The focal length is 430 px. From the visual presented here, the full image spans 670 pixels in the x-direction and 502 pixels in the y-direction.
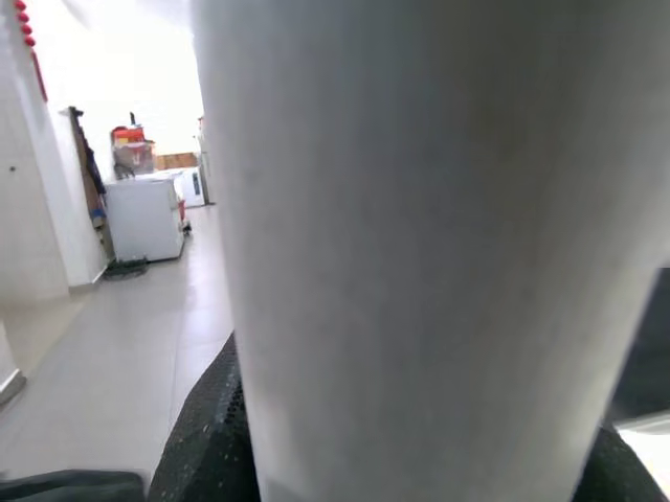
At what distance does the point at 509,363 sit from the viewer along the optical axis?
0.054 meters

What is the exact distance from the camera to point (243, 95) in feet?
0.167

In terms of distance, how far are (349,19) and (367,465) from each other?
5.8 centimetres

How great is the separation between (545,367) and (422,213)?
0.026 metres

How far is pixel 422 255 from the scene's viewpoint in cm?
5.1

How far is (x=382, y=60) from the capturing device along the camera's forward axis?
1.80 inches

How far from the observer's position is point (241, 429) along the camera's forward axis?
2.55 inches

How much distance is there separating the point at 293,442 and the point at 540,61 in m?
0.059

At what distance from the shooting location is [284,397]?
0.061 m

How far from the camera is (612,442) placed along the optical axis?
0.066 m

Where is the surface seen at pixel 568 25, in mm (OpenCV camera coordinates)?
(24, -23, 44)

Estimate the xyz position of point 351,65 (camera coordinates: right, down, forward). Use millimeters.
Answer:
(2, -20, 47)

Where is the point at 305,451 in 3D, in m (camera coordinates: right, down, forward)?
(-0.005, 0.030, 0.062)

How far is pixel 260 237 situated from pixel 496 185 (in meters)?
0.030

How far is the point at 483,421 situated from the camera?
0.057 metres

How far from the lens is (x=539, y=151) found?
0.155 ft
